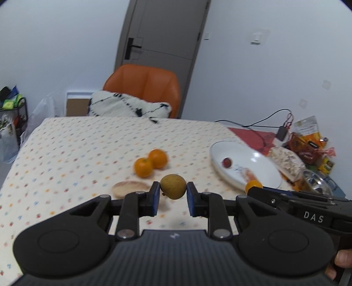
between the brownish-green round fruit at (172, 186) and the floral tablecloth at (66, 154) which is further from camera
the floral tablecloth
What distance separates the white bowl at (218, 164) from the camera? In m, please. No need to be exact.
approximately 0.35 m
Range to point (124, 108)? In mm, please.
approximately 862 mm
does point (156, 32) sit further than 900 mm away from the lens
yes
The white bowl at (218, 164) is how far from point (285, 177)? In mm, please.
approximately 301 mm
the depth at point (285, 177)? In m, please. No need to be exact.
approximately 0.45 m
